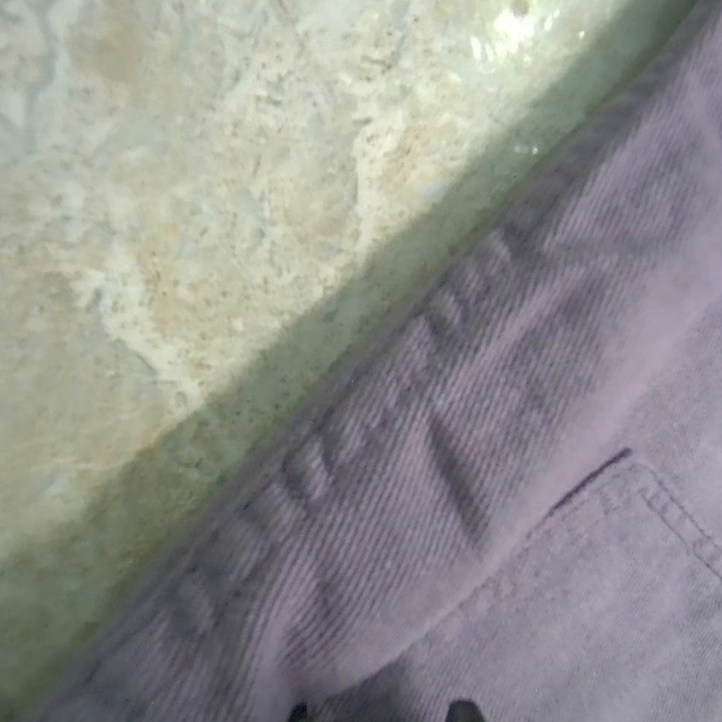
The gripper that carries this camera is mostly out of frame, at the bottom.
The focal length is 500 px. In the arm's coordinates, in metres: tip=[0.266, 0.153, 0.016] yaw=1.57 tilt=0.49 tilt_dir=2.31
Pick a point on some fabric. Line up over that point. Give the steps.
Fabric: at (626, 509)
Where the gripper would land: (373, 702)
Gap right in the image ≈ 0.059 m
Gap up in the image ≈ 0.031 m
Image right, in the arm's axes = (cos(yaw), sin(yaw)) = (cos(1.57), sin(1.57)) = (0.001, 1.000)
Image up, in the arm's axes = (-sin(yaw), cos(yaw)) = (-1.000, 0.001)
Move = gap right * image right + gap up * image up = 0.059 * (0.001, 1.000) + 0.031 * (-1.000, 0.001) = (-0.031, 0.059) m
Goal = tip + move = (0.266, 0.153) + (-0.031, 0.059) = (0.235, 0.212) m
Distance to move = sqrt((-0.031)^2 + 0.059^2) = 0.067 m
Already lined up (within 0.02 m)? 0.067 >= 0.02, so no
